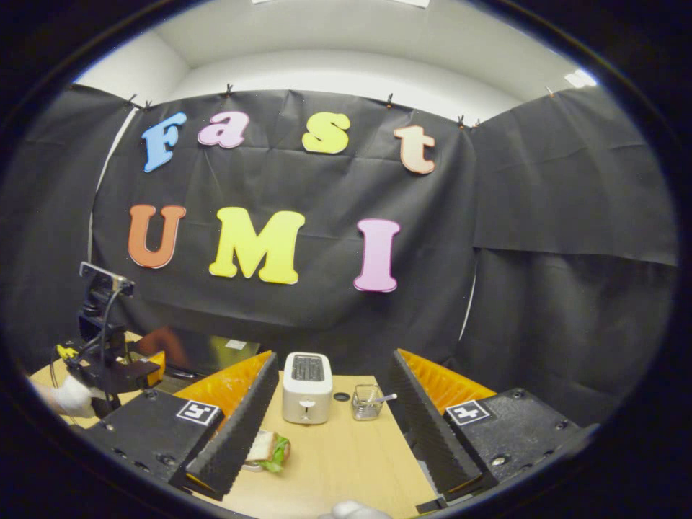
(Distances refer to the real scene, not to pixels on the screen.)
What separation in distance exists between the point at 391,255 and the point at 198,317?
0.812 metres

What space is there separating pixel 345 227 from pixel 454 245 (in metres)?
0.465

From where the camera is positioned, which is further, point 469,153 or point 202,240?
point 469,153

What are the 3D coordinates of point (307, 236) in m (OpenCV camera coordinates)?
(-0.142, -0.099, 0.852)

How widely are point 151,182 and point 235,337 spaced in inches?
35.03

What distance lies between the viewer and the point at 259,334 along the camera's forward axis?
0.810 metres

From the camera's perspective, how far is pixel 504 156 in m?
0.736

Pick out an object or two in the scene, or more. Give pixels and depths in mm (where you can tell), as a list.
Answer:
- small glass cup [365, 401]
- white toaster [306, 386]: 453 mm

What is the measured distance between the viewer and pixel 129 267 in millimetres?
718

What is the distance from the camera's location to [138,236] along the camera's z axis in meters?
0.728

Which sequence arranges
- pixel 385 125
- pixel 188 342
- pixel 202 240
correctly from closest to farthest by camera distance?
1. pixel 188 342
2. pixel 202 240
3. pixel 385 125

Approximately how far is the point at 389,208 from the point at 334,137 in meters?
0.424

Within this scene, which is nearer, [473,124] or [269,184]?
[269,184]

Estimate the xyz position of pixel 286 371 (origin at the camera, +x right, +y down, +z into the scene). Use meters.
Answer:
(-0.144, 0.319, 0.507)

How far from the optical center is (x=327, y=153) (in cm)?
86.5

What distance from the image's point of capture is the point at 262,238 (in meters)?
0.825

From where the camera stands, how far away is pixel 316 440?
1.261 feet

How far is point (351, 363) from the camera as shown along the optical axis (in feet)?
2.806
